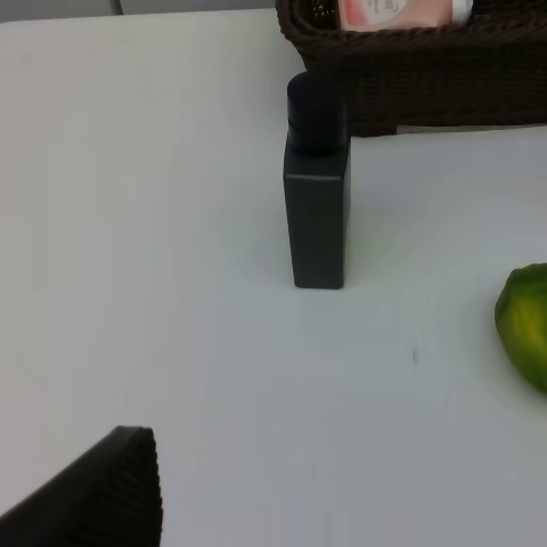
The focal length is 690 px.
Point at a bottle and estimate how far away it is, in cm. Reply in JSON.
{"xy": [316, 194], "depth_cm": 37.2}
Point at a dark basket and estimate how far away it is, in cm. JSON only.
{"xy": [490, 80], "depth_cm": 50.2}
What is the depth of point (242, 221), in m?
0.498
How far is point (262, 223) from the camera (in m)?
0.496
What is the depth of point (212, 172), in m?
0.530
